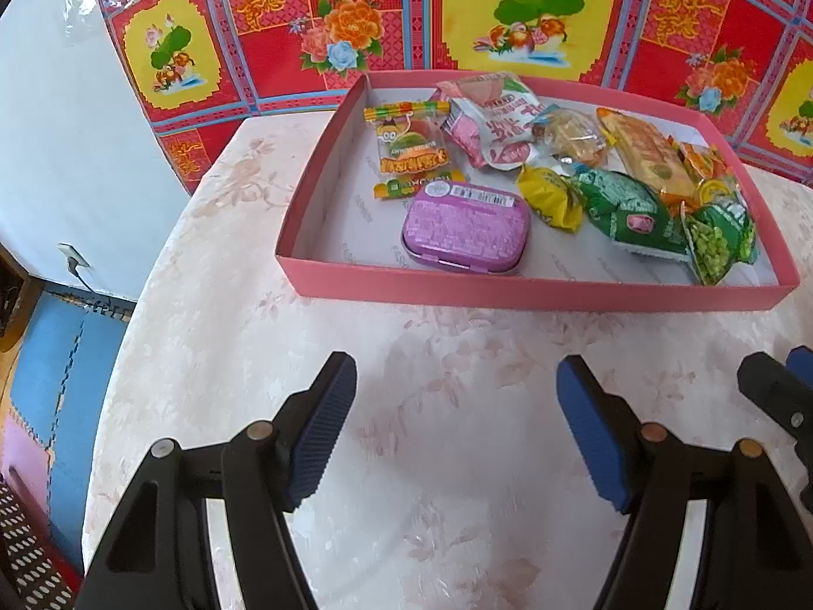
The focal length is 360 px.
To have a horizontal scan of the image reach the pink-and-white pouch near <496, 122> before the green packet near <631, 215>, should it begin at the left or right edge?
left
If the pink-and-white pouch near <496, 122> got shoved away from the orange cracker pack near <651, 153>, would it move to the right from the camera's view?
no
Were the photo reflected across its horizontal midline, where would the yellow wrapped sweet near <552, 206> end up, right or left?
right
